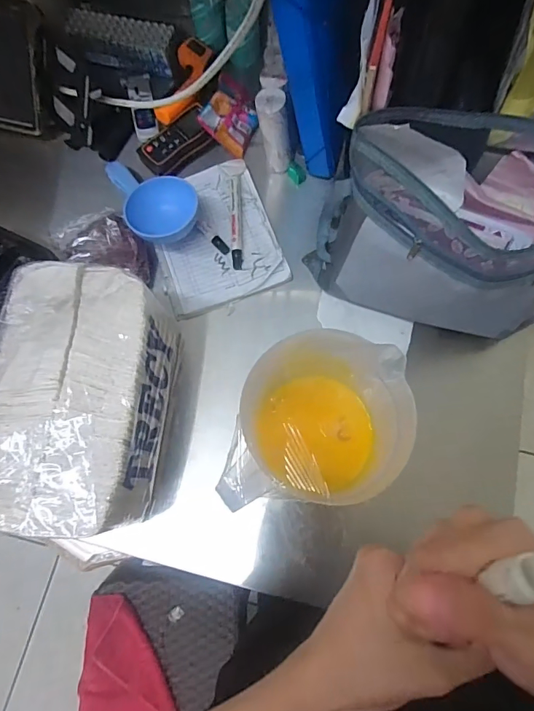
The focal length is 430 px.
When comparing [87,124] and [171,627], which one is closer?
[87,124]

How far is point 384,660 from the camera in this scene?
0.22 meters

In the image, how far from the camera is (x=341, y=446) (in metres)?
0.43

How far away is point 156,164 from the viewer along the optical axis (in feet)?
2.06

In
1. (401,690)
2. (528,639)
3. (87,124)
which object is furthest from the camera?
(87,124)

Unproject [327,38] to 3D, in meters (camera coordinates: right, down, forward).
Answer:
(0.062, -0.326, 0.436)

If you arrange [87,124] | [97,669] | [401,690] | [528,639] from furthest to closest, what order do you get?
[97,669]
[87,124]
[401,690]
[528,639]

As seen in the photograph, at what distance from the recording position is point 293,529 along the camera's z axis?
505 mm

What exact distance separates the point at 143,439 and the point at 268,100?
17.44 inches

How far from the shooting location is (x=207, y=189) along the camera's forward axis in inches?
24.88

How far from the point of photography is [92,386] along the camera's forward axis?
0.41 m

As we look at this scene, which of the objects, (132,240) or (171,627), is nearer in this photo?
(132,240)

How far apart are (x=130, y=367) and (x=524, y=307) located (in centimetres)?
42.9

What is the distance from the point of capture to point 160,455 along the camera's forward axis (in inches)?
21.10

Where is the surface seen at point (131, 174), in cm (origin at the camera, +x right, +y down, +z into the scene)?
(-20.2, -26.9, 63.1)

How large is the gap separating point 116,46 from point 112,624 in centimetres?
97.7

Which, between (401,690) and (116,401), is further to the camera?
(116,401)

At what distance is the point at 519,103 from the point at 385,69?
0.618ft

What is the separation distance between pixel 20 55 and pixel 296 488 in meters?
0.74

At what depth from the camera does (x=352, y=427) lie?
0.43 meters

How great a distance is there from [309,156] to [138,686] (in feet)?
2.98

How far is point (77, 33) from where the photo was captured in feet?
2.25

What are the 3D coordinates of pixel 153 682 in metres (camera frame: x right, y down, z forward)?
(-0.198, 0.570, 0.748)
